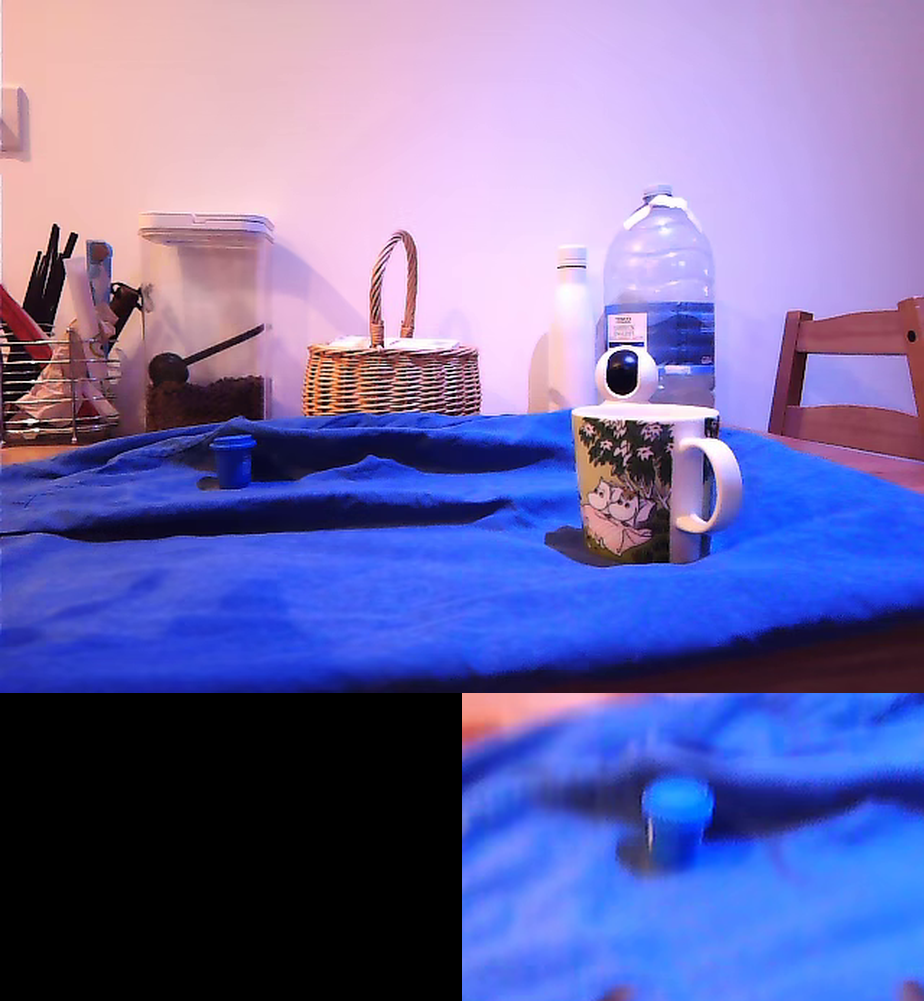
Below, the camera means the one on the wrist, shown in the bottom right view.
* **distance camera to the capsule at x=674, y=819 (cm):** 41.9
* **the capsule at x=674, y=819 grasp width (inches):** 1.3
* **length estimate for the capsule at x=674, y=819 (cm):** 4.9
